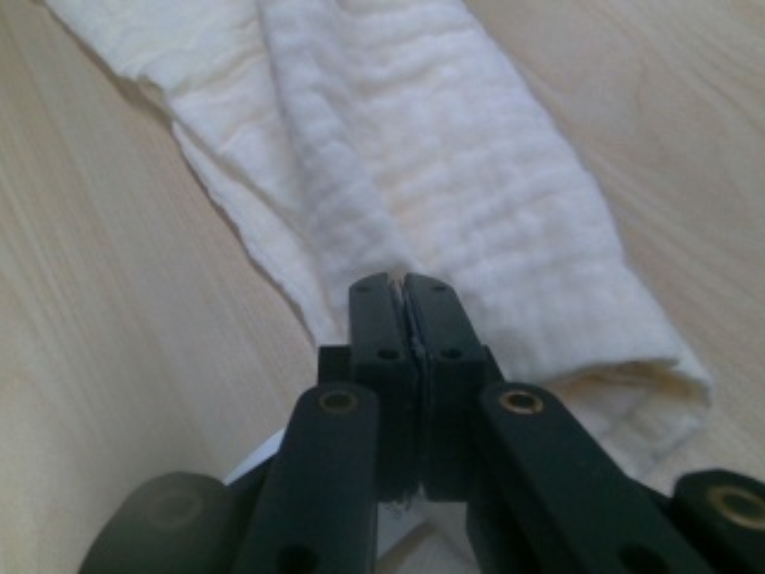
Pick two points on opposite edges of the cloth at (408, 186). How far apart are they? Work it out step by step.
True size ≈ 7.8 cm
Opposite edges: (281, 288), (530, 90)
Apparent size = √((530 - 281)² + (288 - 90)²) = 318 px
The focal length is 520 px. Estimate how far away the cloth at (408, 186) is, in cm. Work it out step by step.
Depth = focal length · true size / apparent size = 520 · 7.8 / 318 = 12.8 cm
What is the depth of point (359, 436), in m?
0.063
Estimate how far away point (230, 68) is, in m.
0.157
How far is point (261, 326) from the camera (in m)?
0.125
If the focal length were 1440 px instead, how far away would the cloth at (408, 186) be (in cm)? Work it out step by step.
Depth = focal length · true size / apparent size = 1440 · 7.8 / 318 = 35.3 cm
